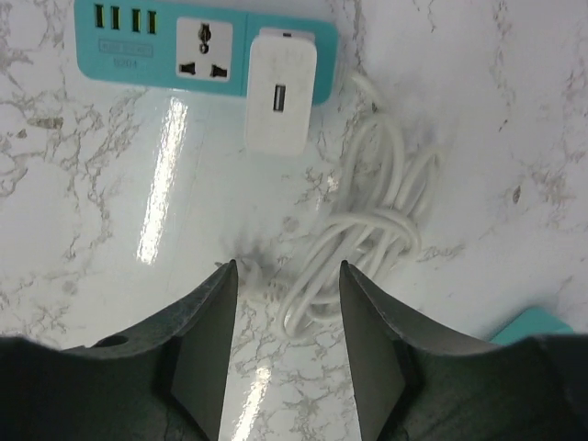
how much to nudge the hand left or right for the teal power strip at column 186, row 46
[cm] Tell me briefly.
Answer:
6.1 cm left, roughly.
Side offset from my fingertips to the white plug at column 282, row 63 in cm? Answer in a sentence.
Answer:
That's 0.2 cm left.
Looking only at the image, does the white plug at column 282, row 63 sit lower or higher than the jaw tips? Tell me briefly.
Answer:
In the image, the white plug at column 282, row 63 appears higher than the jaw tips.
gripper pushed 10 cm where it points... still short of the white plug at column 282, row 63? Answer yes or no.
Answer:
no
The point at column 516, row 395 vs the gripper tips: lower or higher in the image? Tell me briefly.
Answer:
The point at column 516, row 395 is lower in the image.
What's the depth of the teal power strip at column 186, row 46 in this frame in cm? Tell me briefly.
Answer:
Roughly 21.7 cm from the viewpoint.
